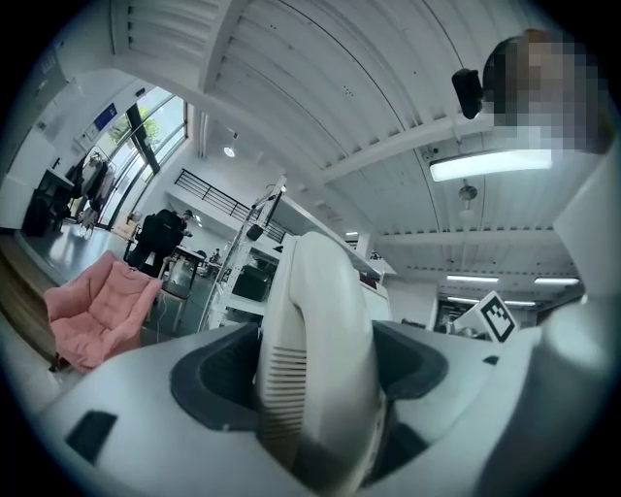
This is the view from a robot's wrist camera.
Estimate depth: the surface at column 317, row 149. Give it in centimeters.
~165.4 centimeters.
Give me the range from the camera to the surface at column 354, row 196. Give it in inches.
~89.6 inches.
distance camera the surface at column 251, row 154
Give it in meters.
~5.547 meters.
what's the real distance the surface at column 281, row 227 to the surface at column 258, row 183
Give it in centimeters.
~633.9 centimeters.
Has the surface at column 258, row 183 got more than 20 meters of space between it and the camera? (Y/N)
N.
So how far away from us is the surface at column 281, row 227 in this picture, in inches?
~67.3 inches.
